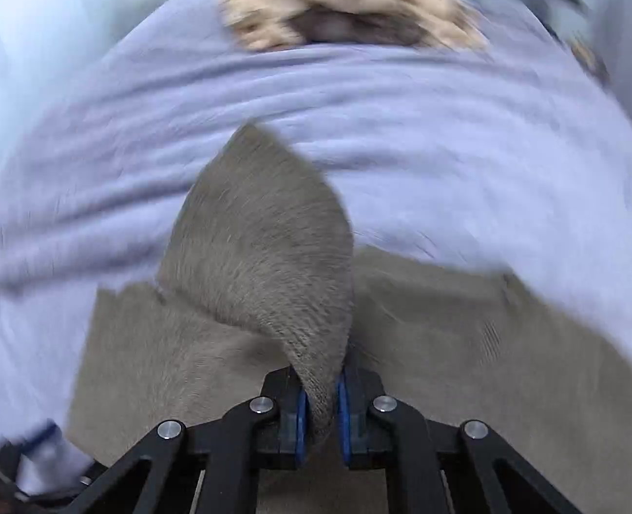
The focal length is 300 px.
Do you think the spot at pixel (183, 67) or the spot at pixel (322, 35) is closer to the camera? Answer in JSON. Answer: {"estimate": "spot at pixel (183, 67)"}
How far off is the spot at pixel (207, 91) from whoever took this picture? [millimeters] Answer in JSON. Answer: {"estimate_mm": 405}
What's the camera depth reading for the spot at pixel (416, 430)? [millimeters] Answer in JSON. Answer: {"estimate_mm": 63}
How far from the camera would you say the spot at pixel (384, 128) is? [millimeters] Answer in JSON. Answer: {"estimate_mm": 323}
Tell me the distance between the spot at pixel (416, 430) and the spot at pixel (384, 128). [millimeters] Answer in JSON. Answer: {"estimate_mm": 330}
